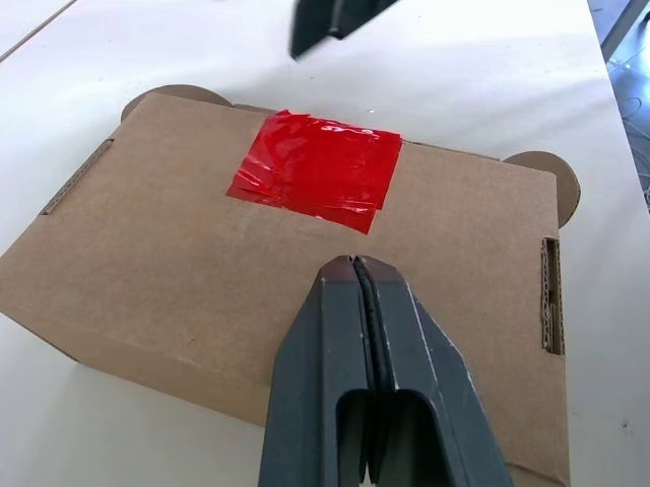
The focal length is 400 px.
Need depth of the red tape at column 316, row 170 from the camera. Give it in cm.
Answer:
I'd estimate 11.9 cm.
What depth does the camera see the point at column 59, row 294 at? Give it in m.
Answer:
Close to 0.093 m.
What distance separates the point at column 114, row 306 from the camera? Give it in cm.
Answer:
The point at column 114, row 306 sits about 9.4 cm away.
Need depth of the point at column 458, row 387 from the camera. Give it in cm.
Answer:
5.9 cm, roughly.
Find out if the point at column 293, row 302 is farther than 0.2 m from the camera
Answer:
no
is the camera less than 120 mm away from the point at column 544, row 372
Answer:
yes
